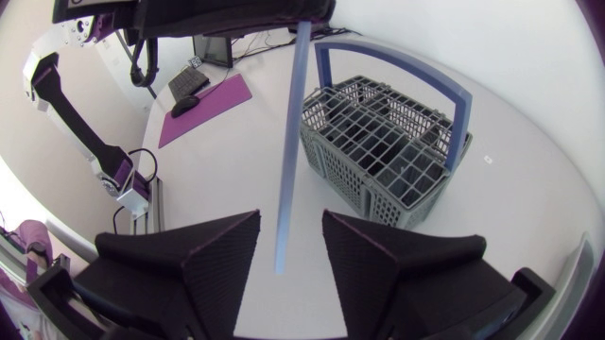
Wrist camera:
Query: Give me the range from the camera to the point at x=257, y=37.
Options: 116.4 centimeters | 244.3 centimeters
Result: 116.4 centimeters
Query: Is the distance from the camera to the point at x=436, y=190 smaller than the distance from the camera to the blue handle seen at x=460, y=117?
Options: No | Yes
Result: No
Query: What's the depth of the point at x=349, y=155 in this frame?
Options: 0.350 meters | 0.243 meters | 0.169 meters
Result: 0.243 meters
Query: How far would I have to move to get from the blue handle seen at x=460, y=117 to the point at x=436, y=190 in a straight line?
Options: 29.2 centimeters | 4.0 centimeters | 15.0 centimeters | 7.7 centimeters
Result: 7.7 centimeters
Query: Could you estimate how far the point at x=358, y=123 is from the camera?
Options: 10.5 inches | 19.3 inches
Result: 10.5 inches
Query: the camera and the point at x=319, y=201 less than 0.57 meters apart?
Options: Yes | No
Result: Yes
